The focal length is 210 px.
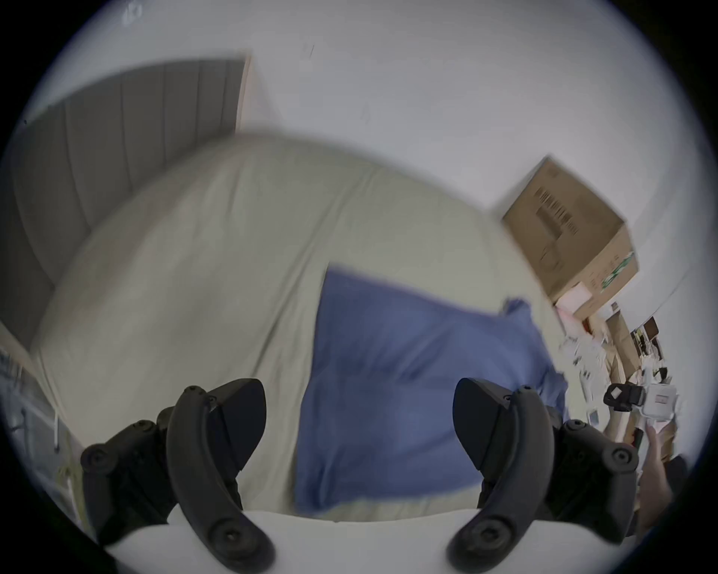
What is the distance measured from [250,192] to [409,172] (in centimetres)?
74.2

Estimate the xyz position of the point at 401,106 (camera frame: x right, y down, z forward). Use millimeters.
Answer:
(183, -794, 694)

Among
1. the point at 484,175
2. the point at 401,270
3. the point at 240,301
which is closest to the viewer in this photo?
the point at 240,301

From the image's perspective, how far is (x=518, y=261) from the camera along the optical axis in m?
0.759

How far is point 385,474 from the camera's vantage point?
0.195 m

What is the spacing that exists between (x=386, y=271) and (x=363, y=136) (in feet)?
2.582

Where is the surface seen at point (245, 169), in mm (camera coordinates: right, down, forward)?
(-319, -335, 484)

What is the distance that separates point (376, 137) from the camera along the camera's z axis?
82.0 centimetres

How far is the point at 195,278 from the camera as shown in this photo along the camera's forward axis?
26.9 cm

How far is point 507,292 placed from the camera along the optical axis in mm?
549

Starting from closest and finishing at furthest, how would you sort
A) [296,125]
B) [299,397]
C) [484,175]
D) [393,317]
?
[299,397], [393,317], [296,125], [484,175]

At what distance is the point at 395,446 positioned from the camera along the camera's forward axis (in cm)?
22.2

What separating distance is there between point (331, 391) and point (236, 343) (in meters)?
0.138

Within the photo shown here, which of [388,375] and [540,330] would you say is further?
[540,330]

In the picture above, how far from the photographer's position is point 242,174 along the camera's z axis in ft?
1.515

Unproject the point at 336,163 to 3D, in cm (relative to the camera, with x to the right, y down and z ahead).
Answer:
(-8.2, -44.1, 66.5)

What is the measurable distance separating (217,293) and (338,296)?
190mm

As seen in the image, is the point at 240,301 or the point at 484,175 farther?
the point at 484,175

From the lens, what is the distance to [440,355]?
1.076 feet

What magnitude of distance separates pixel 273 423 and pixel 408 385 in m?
0.187

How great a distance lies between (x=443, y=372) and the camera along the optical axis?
0.310 metres

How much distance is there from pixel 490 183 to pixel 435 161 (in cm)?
34.2

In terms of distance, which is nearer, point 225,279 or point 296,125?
point 225,279
